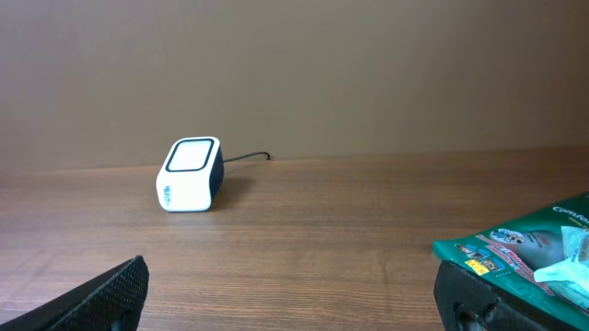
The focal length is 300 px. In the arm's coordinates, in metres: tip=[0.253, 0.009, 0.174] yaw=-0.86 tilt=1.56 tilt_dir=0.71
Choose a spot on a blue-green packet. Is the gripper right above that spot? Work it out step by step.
Blue-green packet: at (513, 248)
Going straight down, the gripper lands: below the picture
Offset right in the picture ~ 0.235 m
Offset up in the picture ~ 0.192 m
Picture right, in the arm's axes = (cos(yaw), sin(yaw)) = (cos(-0.86), sin(-0.86)) = (0.652, -0.758)
Picture up, in the arm's axes = (-sin(yaw), cos(yaw)) = (0.758, 0.652)
Move = offset right * picture right + offset up * picture up = 0.235 * (0.652, -0.758) + 0.192 * (0.758, 0.652) = (0.299, -0.053) m
Target = tip + move = (0.253, 0.009) + (0.299, -0.053) = (0.552, -0.044) m
Distance to move = sqrt(0.299**2 + (-0.053)**2) = 0.304 m
Lined up (within 0.02 m)? 0.304 >= 0.02, so no
